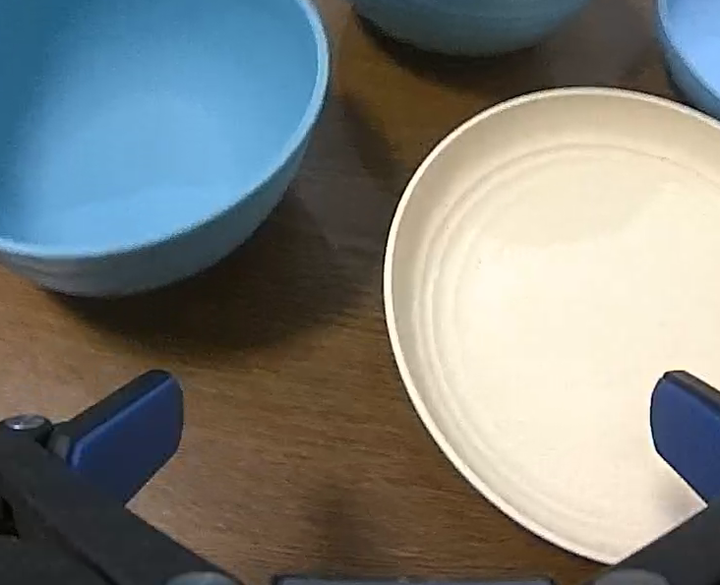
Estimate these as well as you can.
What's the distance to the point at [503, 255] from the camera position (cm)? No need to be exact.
27 centimeters
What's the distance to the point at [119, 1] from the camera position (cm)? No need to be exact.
26 centimeters
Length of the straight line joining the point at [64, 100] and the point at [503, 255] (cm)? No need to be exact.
18 centimeters
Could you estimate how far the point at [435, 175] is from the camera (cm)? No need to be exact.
26 centimeters
